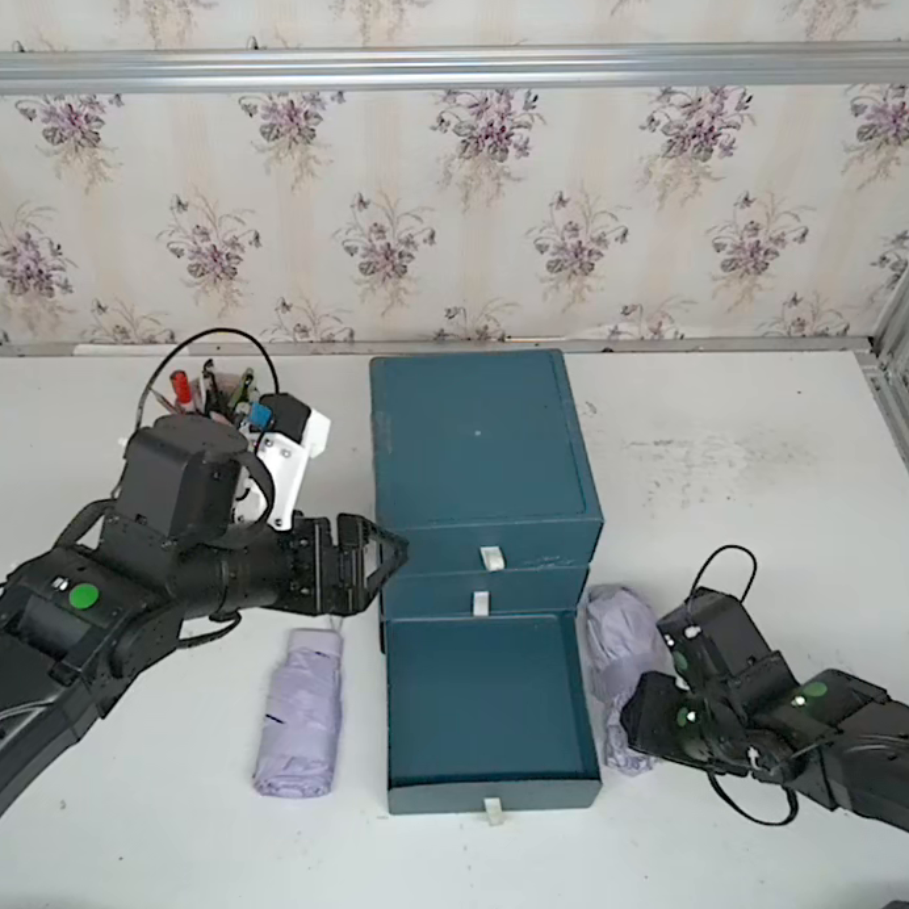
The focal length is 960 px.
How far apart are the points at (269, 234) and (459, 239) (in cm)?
22.8
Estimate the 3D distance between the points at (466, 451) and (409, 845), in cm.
34.8
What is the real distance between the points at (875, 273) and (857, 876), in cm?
72.2
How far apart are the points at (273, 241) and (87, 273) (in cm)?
23.3
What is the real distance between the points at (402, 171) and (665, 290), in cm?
38.0
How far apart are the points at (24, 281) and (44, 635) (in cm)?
80.3
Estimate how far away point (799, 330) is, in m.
1.281
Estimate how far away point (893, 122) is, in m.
1.047
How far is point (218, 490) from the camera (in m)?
0.561
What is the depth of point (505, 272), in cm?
120.4
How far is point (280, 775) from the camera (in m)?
0.848
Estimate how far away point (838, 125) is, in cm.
105.4
